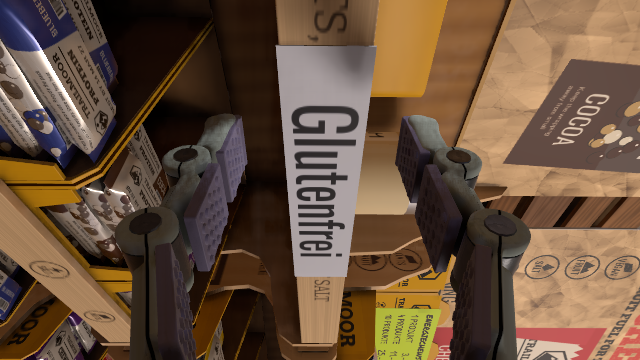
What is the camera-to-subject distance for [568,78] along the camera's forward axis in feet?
1.445

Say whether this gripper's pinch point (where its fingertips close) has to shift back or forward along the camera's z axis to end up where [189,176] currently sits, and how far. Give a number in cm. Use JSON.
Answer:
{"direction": "back", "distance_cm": 2.7}

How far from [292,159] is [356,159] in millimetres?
35

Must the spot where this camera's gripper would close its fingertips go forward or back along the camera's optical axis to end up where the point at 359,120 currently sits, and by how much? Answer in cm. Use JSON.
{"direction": "forward", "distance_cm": 4.4}

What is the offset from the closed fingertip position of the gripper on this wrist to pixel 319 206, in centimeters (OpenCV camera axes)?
(-0.1, 2.4, 9.5)

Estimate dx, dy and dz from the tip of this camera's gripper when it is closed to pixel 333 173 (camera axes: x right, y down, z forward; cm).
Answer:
(0.7, 0.4, 7.2)

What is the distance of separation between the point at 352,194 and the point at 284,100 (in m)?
0.078

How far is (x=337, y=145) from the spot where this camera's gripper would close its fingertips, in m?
0.058

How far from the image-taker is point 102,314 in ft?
1.189

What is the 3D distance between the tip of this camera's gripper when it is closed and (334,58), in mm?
49

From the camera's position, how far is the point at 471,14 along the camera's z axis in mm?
391

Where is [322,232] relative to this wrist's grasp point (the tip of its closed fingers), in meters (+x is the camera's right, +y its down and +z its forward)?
(0.001, 0.044, 0.116)

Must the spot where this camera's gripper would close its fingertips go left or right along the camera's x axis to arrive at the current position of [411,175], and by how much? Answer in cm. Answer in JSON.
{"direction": "right", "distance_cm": 3.2}

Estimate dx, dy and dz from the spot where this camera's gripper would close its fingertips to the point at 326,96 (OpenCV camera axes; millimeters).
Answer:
(2, -31, 34)

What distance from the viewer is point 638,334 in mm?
803

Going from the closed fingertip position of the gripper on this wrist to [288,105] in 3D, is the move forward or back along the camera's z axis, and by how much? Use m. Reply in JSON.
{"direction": "forward", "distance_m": 0.037}

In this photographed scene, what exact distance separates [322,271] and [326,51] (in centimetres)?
18.9

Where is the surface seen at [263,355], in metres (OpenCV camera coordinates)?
(-0.126, 0.391, 0.831)

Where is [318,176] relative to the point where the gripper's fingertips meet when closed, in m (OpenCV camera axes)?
(-0.002, 0.005, 0.074)

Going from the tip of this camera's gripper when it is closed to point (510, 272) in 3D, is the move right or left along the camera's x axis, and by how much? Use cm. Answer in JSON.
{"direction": "right", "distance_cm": 4.7}
